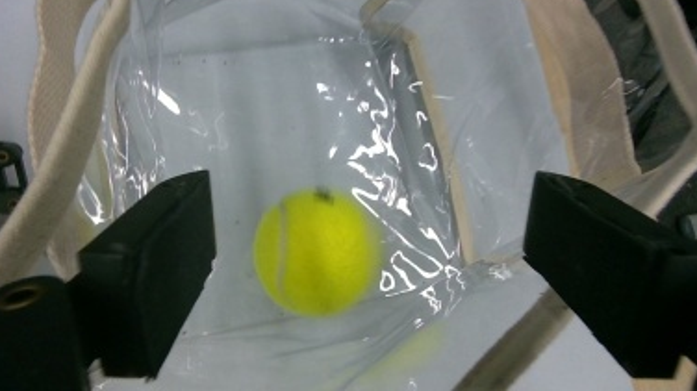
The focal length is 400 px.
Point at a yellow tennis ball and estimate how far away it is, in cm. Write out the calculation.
Position in the image: (316, 249)
Opposite edges: (254, 252), (380, 252)
Size in the image = 380 − 254 = 126 px
Actual size ≈ 9.2 cm
Distance = focal length × actual size / size in the image = 400 × 9.2 / 126 = 29.2 cm
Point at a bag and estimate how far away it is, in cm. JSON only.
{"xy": [251, 104], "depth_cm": 30.9}
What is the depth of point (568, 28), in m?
0.23
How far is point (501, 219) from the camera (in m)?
0.33
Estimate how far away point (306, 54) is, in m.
0.33
